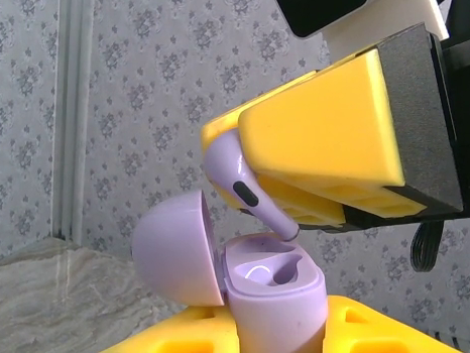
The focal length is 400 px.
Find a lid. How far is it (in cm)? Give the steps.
Position in the image: (173, 254)
Endpoints: (164, 201), (185, 304)
Apparent size = √((185 - 164)² + (304 - 201)²) = 105 px
True size ≈ 2.3 cm
Distance = focal length × true size / apparent size = 400 × 2.3 / 105 = 8.8 cm
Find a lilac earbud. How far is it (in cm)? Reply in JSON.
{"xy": [227, 168], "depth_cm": 9.8}
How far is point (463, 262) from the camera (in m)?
0.651
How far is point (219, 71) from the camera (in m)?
0.685
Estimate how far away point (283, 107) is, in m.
0.096
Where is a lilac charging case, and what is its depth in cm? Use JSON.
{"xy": [267, 279], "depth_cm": 9.2}
